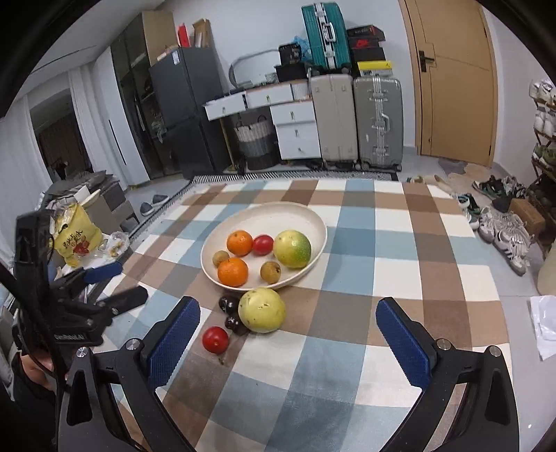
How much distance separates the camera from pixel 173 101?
63.12 inches

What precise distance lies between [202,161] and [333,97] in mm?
1466

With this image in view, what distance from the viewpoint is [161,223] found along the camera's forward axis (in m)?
0.492

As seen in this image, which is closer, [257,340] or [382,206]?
[257,340]

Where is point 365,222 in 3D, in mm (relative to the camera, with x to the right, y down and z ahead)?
(129, -30, 344)

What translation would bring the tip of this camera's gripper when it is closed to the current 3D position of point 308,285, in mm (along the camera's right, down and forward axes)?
(24, 22, 139)

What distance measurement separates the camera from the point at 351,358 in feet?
0.604

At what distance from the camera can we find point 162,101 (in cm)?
162.1

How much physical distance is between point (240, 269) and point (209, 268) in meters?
0.063

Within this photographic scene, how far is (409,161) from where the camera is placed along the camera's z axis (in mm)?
1635

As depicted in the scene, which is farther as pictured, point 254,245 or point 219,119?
point 219,119

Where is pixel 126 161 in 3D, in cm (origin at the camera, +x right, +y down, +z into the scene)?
(-258.1, -125.8, 247.7)

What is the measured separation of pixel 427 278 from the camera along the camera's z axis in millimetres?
234

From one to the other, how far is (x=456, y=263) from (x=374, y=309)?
5.95 inches

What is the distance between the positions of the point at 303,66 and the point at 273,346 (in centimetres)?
181.9

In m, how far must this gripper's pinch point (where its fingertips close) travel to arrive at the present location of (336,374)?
0.113

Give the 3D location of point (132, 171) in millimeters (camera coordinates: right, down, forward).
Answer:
(-2488, -1098, 2598)

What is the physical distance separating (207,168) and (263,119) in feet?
2.633

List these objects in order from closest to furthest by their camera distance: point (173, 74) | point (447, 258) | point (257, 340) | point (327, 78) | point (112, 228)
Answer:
1. point (257, 340)
2. point (447, 258)
3. point (112, 228)
4. point (327, 78)
5. point (173, 74)

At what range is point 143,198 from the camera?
7.432 ft

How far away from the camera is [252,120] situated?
205.7cm

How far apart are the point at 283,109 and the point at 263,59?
0.782 metres

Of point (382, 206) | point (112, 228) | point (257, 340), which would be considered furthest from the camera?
point (112, 228)

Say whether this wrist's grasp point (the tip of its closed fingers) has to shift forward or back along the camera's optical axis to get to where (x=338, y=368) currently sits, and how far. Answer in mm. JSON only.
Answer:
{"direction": "forward", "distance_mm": 50}

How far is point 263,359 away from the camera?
0.200m

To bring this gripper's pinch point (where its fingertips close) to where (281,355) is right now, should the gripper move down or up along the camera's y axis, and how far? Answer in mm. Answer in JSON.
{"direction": "down", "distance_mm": 85}

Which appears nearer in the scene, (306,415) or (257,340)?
(306,415)
